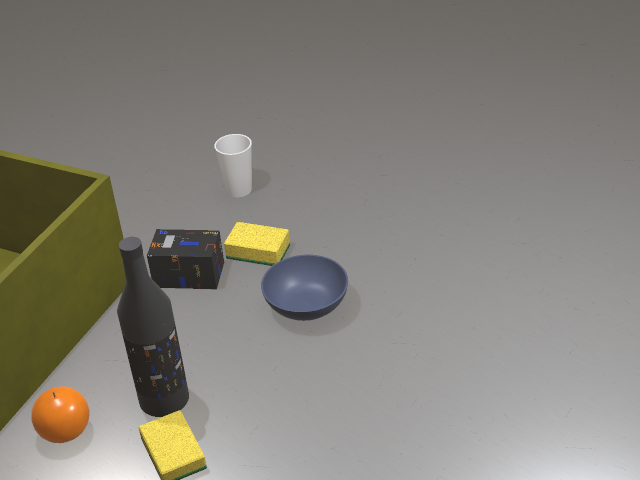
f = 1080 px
Tell me how far into the scene the bottle at (150,337) sits, measured from the camera. Answer: 1.51 m
distance camera the cup at (235,163) Answer: 1.97 m
What distance is there between the box at (186,258) and the bottle at (150,337)? Answer: 0.30 m
